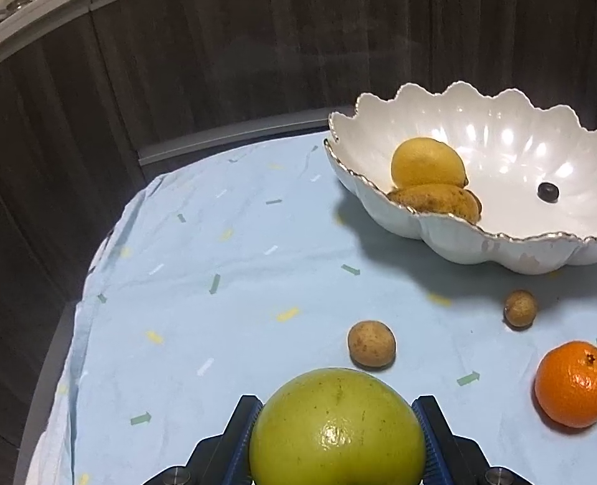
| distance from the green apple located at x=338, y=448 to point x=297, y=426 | 0.01 m. |
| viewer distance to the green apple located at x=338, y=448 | 0.08 m. |
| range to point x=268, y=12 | 0.57 m. |
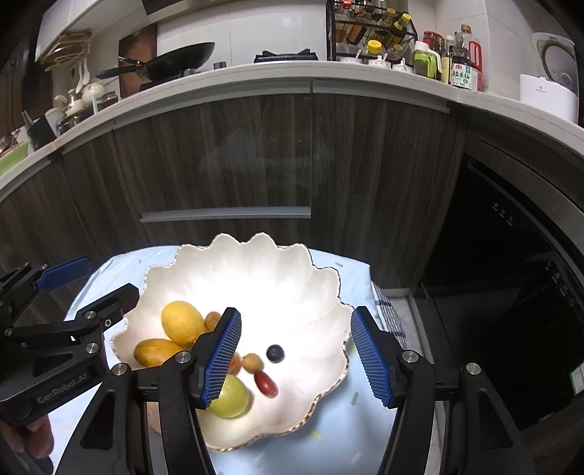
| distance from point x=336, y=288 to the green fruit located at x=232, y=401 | 0.17 m. |
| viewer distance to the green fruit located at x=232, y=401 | 0.17 m. |
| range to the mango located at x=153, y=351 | 0.20 m. |
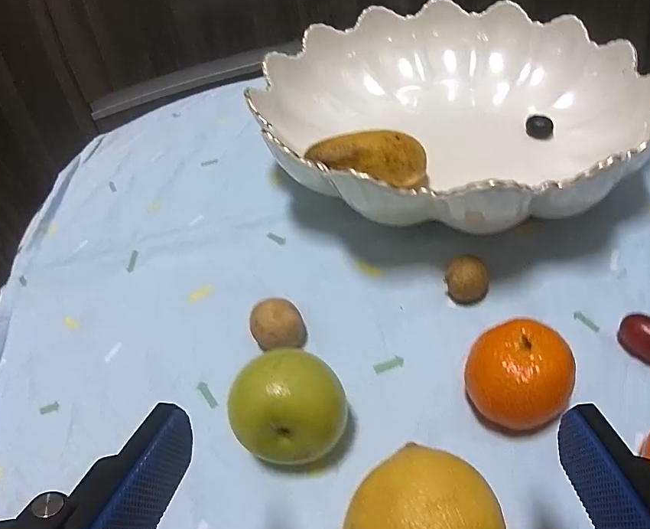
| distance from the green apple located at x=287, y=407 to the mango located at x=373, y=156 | 0.15 m. |
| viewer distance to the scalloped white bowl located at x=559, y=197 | 0.20 m. |
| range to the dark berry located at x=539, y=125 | 0.30 m. |
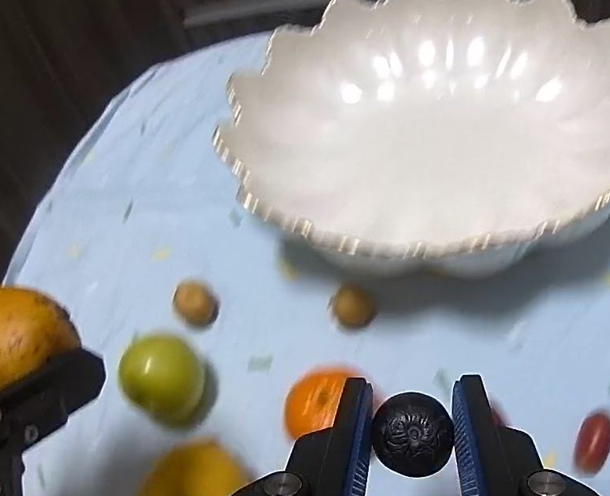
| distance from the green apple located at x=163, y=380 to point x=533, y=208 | 0.23 m. |
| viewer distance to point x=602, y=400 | 0.20 m. |
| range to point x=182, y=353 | 0.25 m. |
